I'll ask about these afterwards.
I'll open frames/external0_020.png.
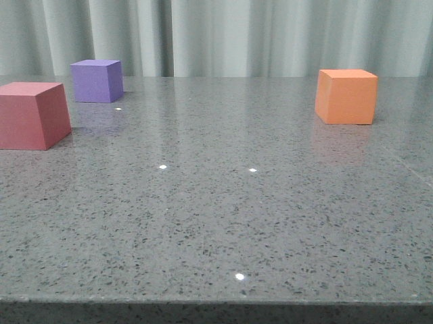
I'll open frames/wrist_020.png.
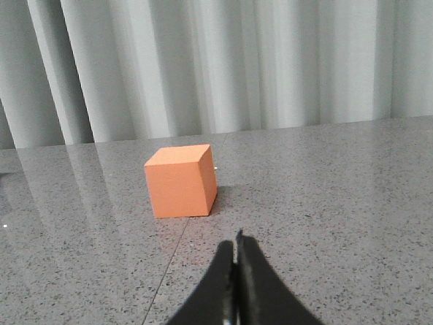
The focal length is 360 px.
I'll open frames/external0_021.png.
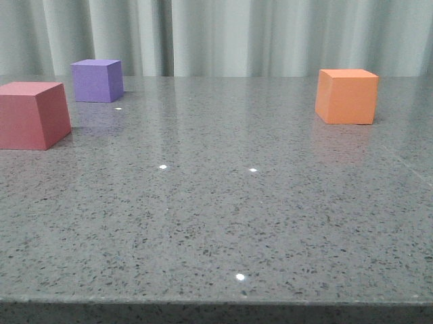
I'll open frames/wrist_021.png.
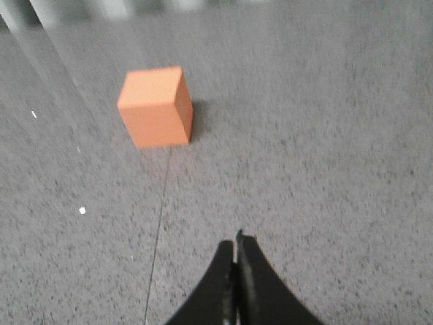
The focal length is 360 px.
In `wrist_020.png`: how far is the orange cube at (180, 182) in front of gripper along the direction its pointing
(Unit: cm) 24.6 centimeters
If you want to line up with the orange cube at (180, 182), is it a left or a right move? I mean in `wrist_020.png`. left
